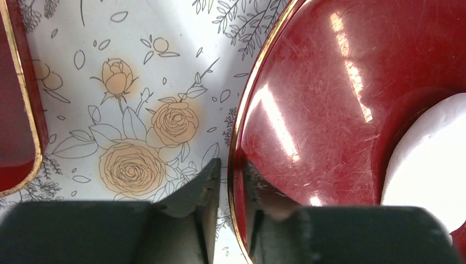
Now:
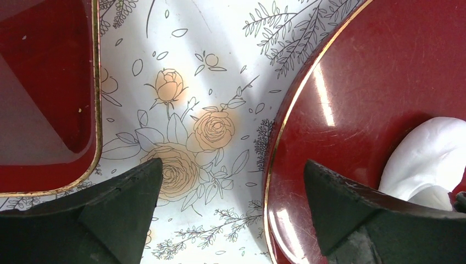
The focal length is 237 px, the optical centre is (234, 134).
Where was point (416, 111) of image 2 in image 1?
[430, 88]
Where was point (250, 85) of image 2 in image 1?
[210, 70]
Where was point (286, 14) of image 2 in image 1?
out of view
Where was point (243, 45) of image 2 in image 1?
[195, 24]
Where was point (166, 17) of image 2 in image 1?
[101, 0]
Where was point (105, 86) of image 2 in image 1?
[48, 82]
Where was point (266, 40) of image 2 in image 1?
[223, 15]
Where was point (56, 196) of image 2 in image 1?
[21, 197]
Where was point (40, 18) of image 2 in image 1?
out of view
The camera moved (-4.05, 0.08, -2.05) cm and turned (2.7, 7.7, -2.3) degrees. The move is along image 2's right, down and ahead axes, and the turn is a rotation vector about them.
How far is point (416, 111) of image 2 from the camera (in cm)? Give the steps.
In image 1: (430, 88)
Lens distortion: small
Corrected for the turn = (430, 88) rotated by (-2.7, -7.7, 2.3) degrees = (382, 110)
Disparity in x = 382 - 416 = -34 px
Pixels from centre = 382 - 234 = 148 px
Depth = (focal length · move right - pixels from centre · move ahead) / disparity = (237 · (-4.05) - 148 · (-2.05)) / (-34) = (-959.85 - (-303.4)) / (-34) = -656.45 / (-34) = 19.3 cm
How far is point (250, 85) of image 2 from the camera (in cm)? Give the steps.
In image 1: (210, 70)
Lens distortion: small
Corrected for the turn = (210, 70) rotated by (-2.7, -7.7, 2.3) degrees = (180, 79)
Disparity in x = 180 - 250 = -70 px
Pixels from centre = 180 - 234 = -54 px
Depth = (focal length · move right - pixels from centre · move ahead) / disparity = (237 · (-4.05) - (-54) · (-2.05)) / (-70) = (-959.85 - 110.7) / (-70) = -1070.55 / (-70) = 15.3 cm
